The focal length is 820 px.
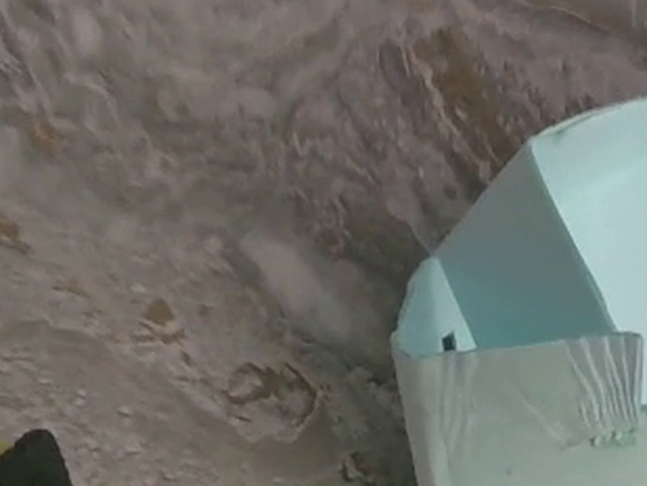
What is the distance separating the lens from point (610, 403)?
12.6 centimetres

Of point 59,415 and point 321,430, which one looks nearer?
point 59,415

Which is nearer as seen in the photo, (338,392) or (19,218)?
(19,218)

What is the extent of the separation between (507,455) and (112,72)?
0.364 feet

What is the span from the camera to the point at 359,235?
203mm

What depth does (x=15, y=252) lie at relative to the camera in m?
0.16

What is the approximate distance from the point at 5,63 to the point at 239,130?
50 mm

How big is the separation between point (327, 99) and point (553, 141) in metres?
0.07

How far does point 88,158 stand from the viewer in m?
0.17

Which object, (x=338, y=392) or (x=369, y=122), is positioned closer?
(x=338, y=392)

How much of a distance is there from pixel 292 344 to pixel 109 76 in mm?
69

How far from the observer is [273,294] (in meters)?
0.19

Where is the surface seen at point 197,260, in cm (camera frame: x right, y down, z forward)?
(-2.6, 0.3, 17.8)

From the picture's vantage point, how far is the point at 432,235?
0.711ft

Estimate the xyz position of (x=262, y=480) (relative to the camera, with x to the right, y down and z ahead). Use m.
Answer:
(-0.012, 0.048, 0.174)

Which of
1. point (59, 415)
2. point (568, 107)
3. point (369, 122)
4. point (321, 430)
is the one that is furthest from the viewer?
point (568, 107)

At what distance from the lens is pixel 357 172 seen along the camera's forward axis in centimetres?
20.7

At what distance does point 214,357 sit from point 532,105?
0.449 feet

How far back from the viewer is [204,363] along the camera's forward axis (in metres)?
0.17

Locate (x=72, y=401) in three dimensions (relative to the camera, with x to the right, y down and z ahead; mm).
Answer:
(-44, 28, 158)

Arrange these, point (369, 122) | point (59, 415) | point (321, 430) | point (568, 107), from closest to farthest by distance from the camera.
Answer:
point (59, 415), point (321, 430), point (369, 122), point (568, 107)

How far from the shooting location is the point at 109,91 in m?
0.18

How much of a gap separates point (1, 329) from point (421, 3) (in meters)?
0.15
